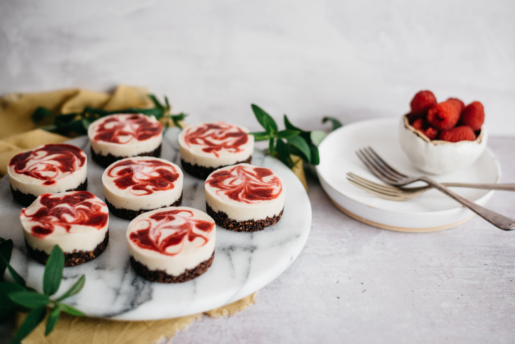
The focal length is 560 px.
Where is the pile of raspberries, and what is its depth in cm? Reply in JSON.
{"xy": [445, 117], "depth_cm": 52.1}
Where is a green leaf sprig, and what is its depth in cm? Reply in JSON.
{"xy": [95, 114], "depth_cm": 61.2}
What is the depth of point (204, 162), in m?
0.522
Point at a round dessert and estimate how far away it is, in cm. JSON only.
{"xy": [66, 226], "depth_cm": 42.1}
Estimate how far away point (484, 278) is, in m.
0.463
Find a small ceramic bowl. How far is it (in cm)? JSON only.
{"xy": [439, 150], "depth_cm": 52.7}
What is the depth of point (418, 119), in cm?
54.5
